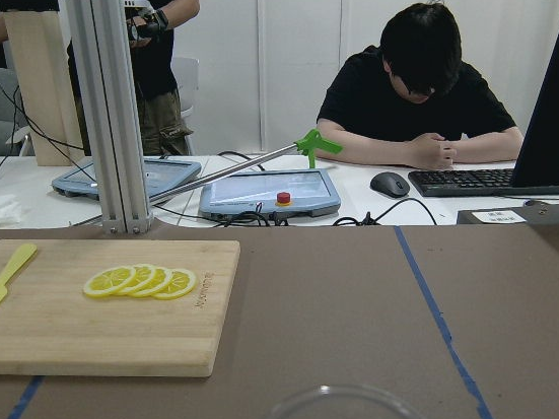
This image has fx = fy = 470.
Query: Please give distance of the point at (x=335, y=217) from the point at (x=358, y=201).
[A] 16.1 cm
[B] 10.8 cm
Result: B
Query: Please give distance of the point at (x=107, y=357) from the point at (x=465, y=182).
[A] 135.0 cm
[B] 65.2 cm
[C] 93.9 cm
Result: C
Query: Please give distance of the point at (x=135, y=186) from the point at (x=267, y=264).
[A] 12.2 cm
[B] 21.8 cm
Result: B
